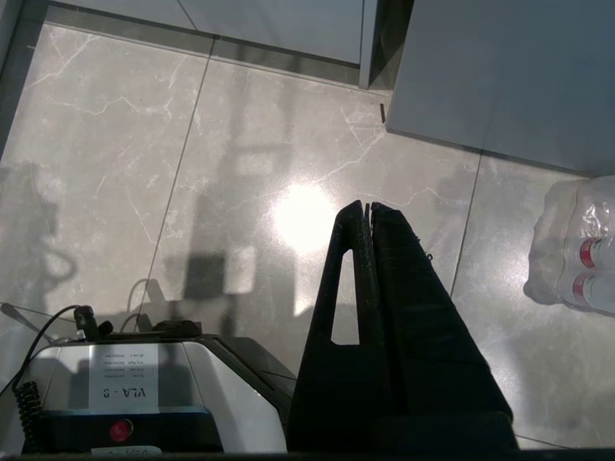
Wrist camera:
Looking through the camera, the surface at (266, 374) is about 81.6 cm away.
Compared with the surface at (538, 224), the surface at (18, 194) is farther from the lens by 11.7 cm.
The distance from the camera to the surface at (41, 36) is 90.5 cm.
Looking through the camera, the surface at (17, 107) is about 90.0 cm away.
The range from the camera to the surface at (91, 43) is 89.4 cm.
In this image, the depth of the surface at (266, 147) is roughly 84.0 cm.
